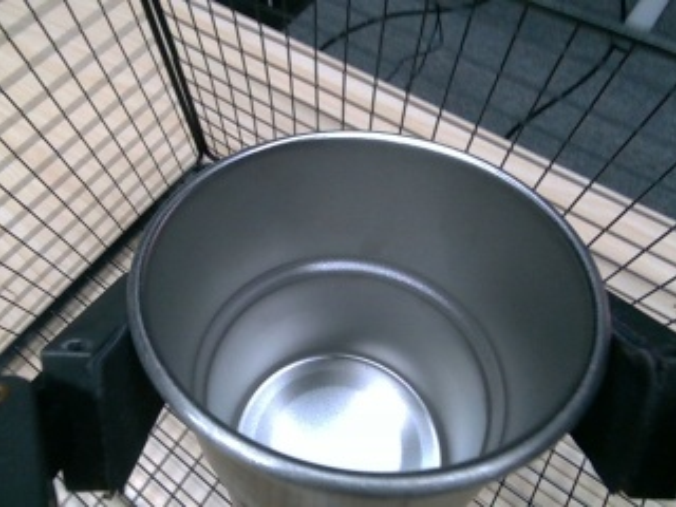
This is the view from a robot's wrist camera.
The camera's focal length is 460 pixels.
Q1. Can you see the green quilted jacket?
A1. no

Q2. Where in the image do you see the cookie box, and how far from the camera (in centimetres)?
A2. The camera can't see the cookie box from here.

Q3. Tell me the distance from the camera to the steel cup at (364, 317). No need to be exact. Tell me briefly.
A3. Roughly 12 cm from the viewpoint.

